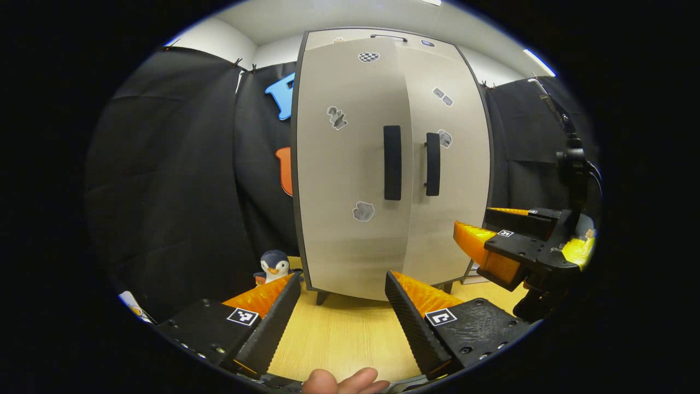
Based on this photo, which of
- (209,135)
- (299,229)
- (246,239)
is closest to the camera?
(299,229)

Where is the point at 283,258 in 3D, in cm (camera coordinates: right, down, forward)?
(-25.3, 25.9, 61.3)

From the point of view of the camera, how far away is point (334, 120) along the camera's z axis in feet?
1.119

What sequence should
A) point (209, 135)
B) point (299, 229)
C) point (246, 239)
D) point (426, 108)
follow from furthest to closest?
point (246, 239) > point (209, 135) > point (299, 229) > point (426, 108)

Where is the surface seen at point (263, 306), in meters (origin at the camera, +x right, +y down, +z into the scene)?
(-0.056, 0.081, 0.085)

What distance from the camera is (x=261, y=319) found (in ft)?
0.233

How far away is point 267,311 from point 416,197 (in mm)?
347

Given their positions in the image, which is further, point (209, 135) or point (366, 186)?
point (209, 135)

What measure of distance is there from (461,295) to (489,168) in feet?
1.732

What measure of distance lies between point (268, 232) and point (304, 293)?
595 millimetres

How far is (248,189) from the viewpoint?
92.6 cm

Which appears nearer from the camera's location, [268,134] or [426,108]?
[426,108]

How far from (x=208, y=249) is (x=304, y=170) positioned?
732 millimetres

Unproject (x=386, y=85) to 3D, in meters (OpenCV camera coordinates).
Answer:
(0.082, -0.279, 0.295)

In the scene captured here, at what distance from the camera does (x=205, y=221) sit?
638 millimetres

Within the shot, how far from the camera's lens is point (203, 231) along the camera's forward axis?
615 mm

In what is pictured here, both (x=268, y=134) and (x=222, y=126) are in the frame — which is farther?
(x=268, y=134)

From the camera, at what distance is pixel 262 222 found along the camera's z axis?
1005 millimetres

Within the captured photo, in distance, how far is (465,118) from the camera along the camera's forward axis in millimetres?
322

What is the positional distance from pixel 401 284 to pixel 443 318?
0.198ft

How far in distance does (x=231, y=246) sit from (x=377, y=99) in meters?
1.022

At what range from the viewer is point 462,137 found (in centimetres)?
33.1

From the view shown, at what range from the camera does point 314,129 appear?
35.8 cm
